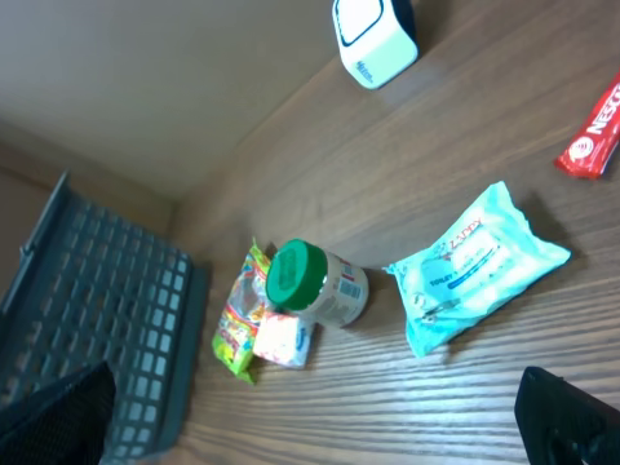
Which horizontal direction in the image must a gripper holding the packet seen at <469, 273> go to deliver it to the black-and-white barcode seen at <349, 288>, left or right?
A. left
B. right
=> A.
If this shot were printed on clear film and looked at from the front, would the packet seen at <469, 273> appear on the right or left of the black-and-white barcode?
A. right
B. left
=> A.
